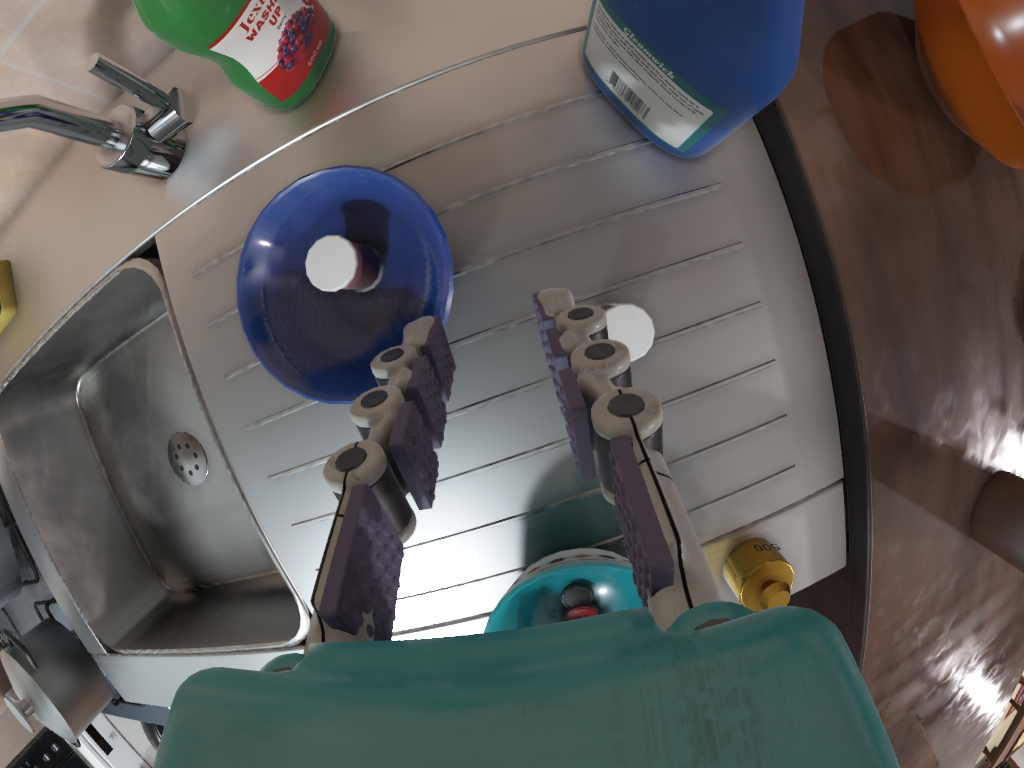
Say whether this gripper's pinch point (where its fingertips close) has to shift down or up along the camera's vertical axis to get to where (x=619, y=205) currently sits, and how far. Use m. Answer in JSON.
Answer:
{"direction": "up", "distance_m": 0.099}

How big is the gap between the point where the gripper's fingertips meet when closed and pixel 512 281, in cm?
13.4

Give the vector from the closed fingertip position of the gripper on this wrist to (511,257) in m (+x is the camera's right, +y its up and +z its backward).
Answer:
(0.006, 0.066, -0.121)

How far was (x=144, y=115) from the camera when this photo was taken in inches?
8.21

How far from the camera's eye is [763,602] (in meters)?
0.253

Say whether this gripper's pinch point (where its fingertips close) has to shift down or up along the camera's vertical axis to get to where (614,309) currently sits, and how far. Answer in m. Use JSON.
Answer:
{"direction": "up", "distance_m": 0.028}

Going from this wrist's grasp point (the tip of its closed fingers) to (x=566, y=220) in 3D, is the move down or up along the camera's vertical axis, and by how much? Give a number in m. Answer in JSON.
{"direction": "up", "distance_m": 0.089}

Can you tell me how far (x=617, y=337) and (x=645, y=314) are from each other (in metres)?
0.018

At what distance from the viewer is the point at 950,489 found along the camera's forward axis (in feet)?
0.855

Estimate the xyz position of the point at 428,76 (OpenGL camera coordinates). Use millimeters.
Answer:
(-54, 197, -251)

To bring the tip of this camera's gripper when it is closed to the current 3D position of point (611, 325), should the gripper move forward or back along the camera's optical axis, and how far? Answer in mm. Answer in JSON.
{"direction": "forward", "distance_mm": 76}

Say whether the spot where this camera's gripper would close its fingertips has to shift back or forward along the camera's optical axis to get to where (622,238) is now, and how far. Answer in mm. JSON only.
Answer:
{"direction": "forward", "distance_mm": 116}

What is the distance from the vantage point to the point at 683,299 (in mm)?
270

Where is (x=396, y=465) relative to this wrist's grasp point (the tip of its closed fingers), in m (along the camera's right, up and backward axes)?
(-0.023, -0.029, 0.037)

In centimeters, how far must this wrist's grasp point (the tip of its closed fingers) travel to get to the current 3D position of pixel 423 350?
2.3

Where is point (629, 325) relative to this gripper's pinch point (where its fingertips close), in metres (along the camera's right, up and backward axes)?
(0.064, 0.020, -0.076)

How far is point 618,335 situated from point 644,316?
1.6 centimetres

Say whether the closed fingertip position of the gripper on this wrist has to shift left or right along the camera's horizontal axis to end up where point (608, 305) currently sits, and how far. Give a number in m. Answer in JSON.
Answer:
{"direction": "right", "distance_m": 0.062}

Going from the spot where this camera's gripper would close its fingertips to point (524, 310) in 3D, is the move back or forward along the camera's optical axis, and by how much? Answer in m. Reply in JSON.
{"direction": "forward", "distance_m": 0.126}

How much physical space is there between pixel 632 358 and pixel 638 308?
1.00 inches
